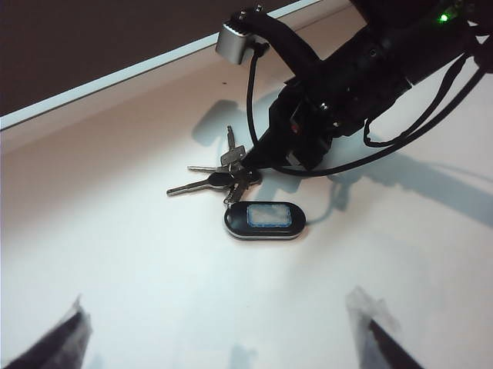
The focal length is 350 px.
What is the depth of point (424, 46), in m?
0.210
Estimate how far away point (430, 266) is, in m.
0.294
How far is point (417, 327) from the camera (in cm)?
26.0
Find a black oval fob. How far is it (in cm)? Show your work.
Location: (249, 219)
Edge pixels: (224, 220), (305, 220)
Span in pixels = 305 - 224 = 81 px
Actual span ≈ 6.9 cm
Depth = focal length * actual span / span in pixels = 350 * 6.9 / 81 = 29.8 cm
